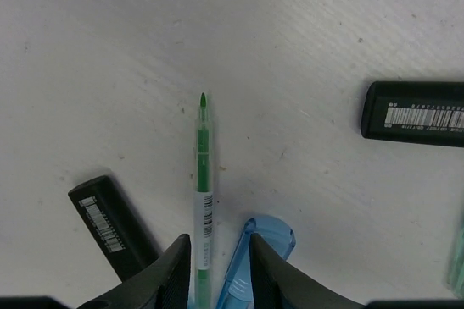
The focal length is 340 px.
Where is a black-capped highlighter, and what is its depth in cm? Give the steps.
Location: (111, 226)
Opposite edges: (94, 238), (132, 213)
Apparent size = √((132 - 94)² + (238 - 213)²) = 45 px
Actual size ≈ 2.4 cm
Depth = focal length · actual size / apparent size = 340 · 2.4 / 45 = 18.1 cm
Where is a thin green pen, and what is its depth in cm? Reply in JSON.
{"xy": [202, 169], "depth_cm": 16.0}
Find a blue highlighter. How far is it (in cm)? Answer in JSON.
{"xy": [240, 282], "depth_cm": 18.0}
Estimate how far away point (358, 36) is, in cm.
13.1
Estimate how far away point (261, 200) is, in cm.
16.9
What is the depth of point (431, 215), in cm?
16.5
